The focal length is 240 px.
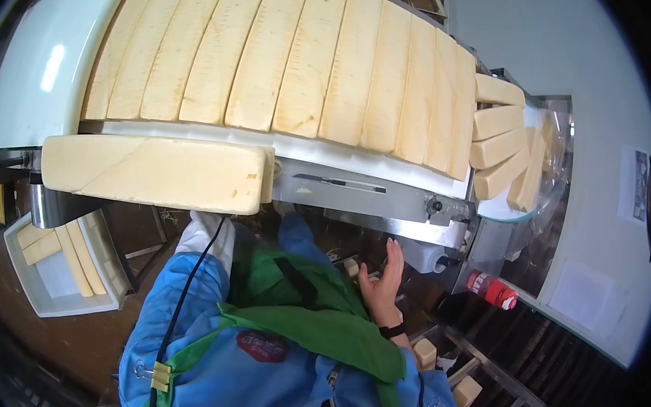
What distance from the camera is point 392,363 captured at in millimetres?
221

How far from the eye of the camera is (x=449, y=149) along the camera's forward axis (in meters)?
0.472

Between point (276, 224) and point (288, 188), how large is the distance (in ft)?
2.795

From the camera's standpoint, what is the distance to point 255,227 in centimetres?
126.5

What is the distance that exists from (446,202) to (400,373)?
1.538ft

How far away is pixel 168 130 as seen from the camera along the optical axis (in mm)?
346

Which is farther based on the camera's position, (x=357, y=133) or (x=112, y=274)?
(x=112, y=274)

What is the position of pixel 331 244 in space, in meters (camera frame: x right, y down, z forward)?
(0.037, 0.252, 1.454)

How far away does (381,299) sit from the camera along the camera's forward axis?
45.3 centimetres

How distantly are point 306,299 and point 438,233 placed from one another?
412mm

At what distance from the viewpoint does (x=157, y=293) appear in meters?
0.228

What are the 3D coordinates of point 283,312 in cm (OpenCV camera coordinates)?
(-4.8, 12.8, 25.2)

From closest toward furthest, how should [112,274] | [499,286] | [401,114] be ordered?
[401,114] < [112,274] < [499,286]

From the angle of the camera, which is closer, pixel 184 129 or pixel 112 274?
pixel 184 129

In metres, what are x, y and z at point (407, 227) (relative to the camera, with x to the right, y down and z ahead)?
(0.228, 0.065, 0.622)

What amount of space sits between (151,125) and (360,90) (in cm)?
38.9

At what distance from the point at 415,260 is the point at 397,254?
0.987 ft

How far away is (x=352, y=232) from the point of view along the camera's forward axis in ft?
4.850

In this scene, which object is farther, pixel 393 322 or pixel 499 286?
pixel 499 286

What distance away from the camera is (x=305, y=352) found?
209mm

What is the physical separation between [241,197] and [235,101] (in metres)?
0.182

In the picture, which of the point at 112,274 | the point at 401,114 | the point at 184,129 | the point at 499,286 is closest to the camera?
the point at 184,129

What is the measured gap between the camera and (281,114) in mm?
356
